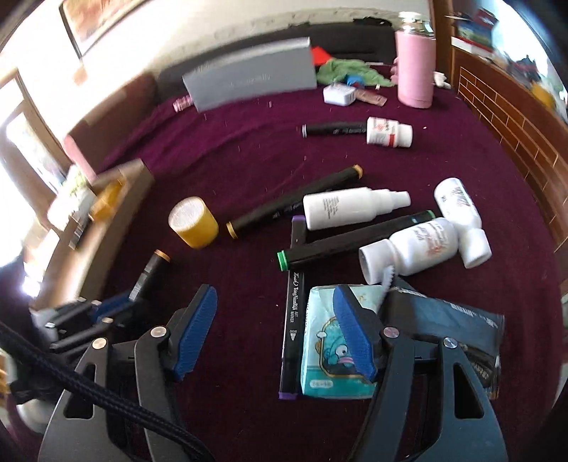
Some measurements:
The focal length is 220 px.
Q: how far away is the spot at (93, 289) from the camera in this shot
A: roughly 195 mm
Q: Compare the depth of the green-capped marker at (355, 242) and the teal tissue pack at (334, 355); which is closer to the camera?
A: the teal tissue pack
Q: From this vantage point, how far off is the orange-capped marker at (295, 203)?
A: roughly 196 mm
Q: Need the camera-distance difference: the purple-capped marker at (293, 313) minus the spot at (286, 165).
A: roughly -107 mm
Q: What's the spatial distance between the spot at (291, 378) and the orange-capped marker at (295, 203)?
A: roughly 143 mm
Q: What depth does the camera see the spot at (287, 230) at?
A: roughly 194 mm
